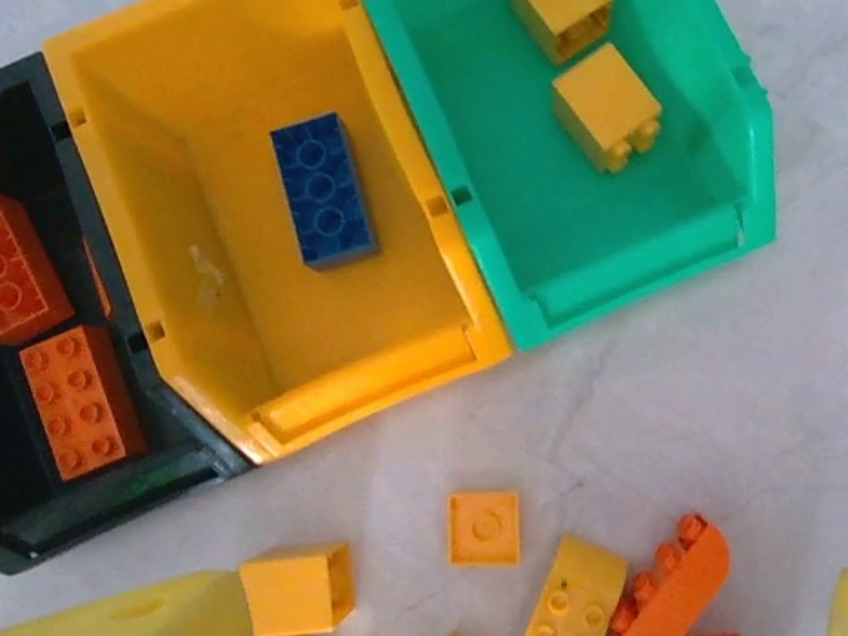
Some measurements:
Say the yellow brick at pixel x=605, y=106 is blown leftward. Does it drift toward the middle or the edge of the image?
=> The middle
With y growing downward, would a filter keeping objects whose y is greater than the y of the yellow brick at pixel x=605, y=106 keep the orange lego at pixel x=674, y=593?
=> Yes
